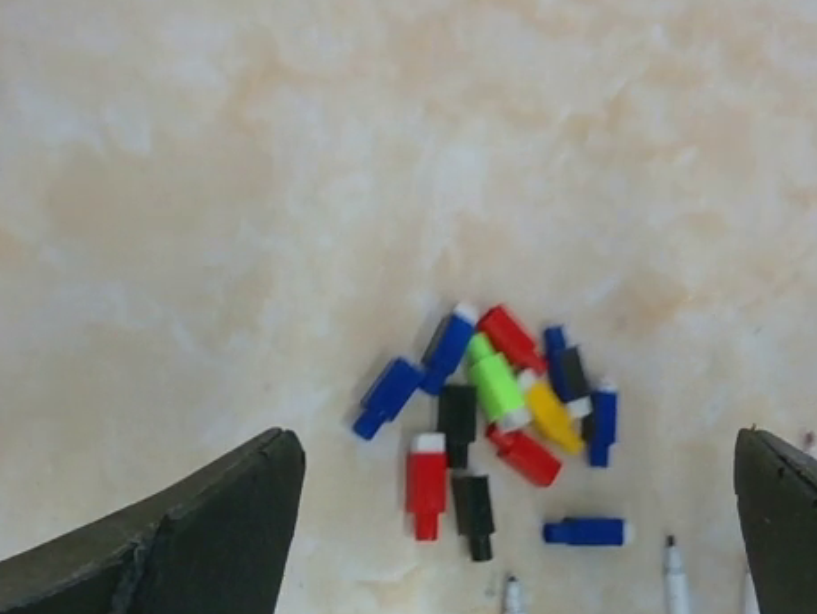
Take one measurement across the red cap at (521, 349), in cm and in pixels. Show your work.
True size ≈ 3.5 cm
Edge pixels: (488, 313), (543, 374)
Apparent size = √((543 - 488)² + (374 - 313)²) = 82 px
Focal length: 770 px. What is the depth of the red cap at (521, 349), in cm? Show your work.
Distance from the camera = focal length × true size / apparent size = 770 × 3.5 / 82 = 32.9 cm
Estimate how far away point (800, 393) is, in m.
0.410
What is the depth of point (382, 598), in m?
0.289
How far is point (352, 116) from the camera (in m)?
0.314
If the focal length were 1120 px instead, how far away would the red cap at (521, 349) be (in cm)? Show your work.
Distance from the camera = focal length × true size / apparent size = 1120 × 3.5 / 82 = 47.8 cm
